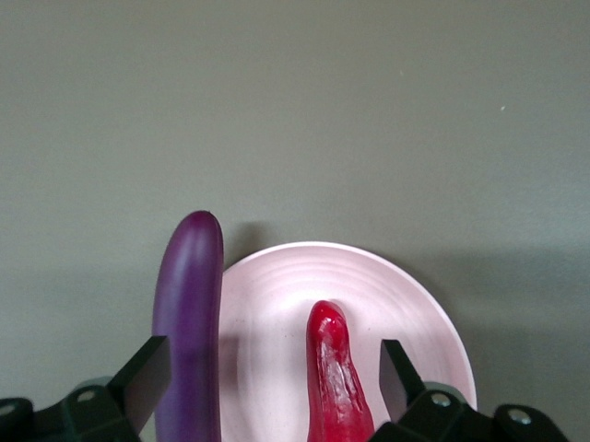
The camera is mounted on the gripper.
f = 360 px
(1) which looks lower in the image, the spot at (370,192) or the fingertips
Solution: In the image, the fingertips appear lower than the spot at (370,192).
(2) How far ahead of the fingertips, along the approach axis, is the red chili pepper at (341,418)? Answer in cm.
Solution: 4.6 centimetres along the approach axis.
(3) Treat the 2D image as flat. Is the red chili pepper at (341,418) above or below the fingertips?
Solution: The red chili pepper at (341,418) appears below the fingertips in the 2D image.
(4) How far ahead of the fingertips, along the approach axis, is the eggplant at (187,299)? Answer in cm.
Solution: 3.5 centimetres along the approach axis.
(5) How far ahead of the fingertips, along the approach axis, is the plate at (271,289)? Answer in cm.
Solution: 9.8 centimetres along the approach axis.
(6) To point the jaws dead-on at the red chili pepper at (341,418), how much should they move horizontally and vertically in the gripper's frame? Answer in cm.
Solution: It's 3.7 centimetres right and 6.0 centimetres down.
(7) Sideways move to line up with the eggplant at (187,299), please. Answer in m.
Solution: It's 0.051 metres left.
